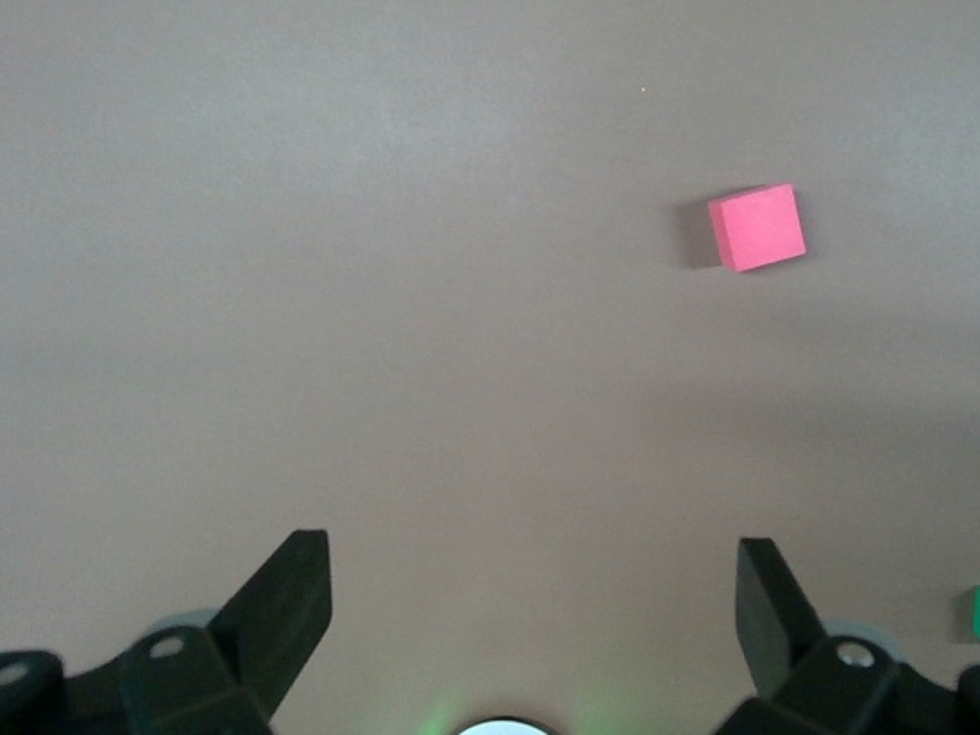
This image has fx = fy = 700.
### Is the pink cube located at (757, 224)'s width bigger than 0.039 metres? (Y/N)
Y

